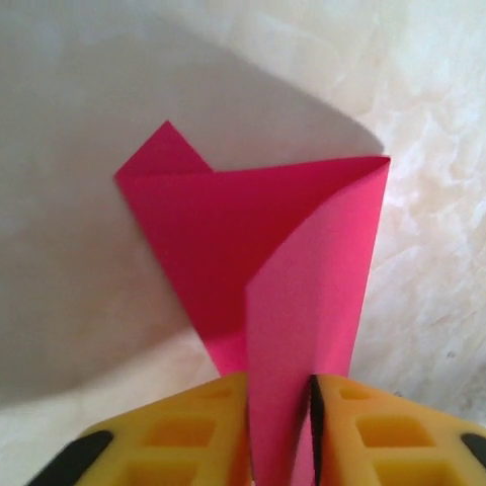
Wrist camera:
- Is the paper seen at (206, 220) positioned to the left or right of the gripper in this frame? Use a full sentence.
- From the hand's current position, the paper seen at (206, 220) is to the left.
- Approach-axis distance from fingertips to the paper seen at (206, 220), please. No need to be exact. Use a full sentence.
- The axial distance from the jaws to the paper seen at (206, 220) is 1 cm.
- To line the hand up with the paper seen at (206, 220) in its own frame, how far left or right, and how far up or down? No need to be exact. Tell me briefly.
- Shift 2 cm to the left and 4 cm up.
